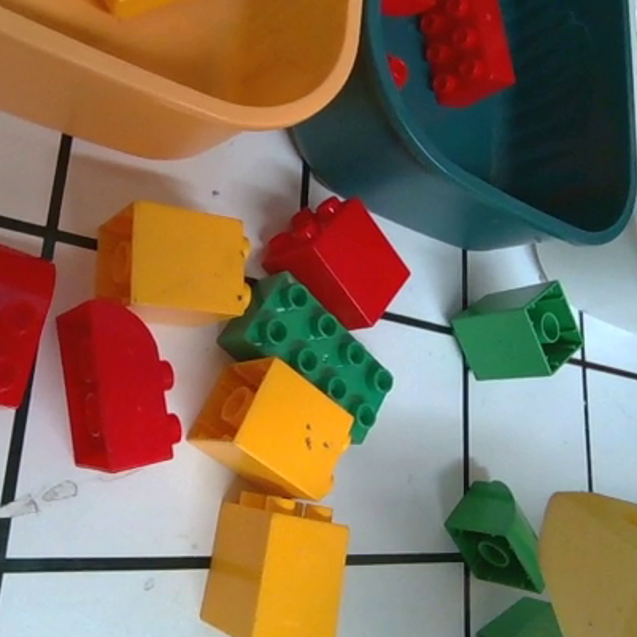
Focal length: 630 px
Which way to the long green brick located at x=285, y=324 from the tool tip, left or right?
Right.
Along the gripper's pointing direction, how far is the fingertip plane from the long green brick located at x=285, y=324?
4.7 inches.
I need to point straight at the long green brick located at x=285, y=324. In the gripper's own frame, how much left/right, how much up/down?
0.5 inches right, 1.3 inches down.
